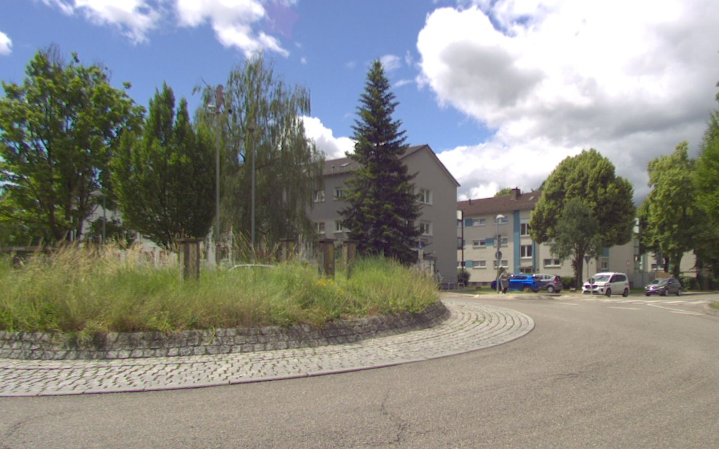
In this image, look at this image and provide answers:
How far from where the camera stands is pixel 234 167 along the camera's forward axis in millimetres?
41447

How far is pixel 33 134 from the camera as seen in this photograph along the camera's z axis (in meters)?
38.8

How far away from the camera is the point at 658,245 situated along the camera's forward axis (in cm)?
7261

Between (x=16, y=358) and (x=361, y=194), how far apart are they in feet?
102

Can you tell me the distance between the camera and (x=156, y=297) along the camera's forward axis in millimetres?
10177

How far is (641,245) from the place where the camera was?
242 feet

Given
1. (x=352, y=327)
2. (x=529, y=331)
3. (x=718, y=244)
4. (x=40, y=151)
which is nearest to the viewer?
(x=352, y=327)

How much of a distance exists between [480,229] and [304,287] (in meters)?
62.4

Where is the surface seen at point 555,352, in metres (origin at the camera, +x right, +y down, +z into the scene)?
(3.43, 2.19, 9.63)

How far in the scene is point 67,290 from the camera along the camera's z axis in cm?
1021

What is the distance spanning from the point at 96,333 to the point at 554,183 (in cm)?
5332

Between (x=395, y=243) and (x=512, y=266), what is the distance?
1290 inches

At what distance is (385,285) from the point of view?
1308 centimetres

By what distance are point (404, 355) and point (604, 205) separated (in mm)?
49220

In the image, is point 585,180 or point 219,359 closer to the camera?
point 219,359

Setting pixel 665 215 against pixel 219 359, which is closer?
pixel 219 359

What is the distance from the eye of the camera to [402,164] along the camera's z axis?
48.1 metres

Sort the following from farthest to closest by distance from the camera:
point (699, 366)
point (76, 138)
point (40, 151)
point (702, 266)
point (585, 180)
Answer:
point (702, 266), point (585, 180), point (40, 151), point (76, 138), point (699, 366)

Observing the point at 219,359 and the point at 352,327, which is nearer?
the point at 219,359

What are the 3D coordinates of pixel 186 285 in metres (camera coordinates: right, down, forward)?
(-3.33, 1.16, 11.25)

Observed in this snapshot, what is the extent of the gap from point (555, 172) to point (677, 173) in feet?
52.1

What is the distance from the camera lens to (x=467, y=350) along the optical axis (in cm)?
993

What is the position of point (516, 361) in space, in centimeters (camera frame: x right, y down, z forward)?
(250, 212, 879)
